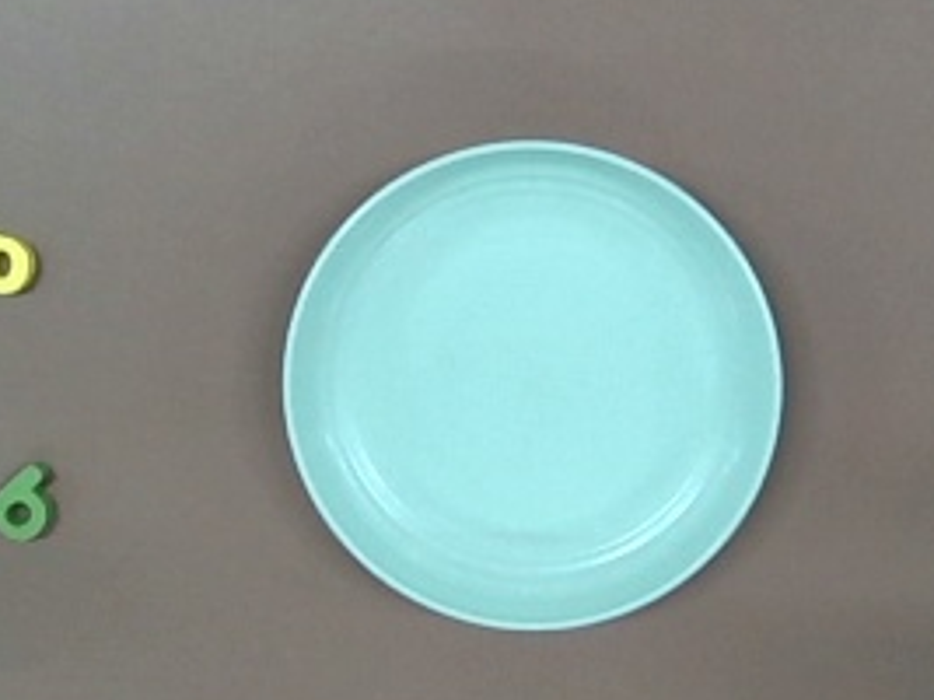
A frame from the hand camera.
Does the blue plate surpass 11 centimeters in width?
yes
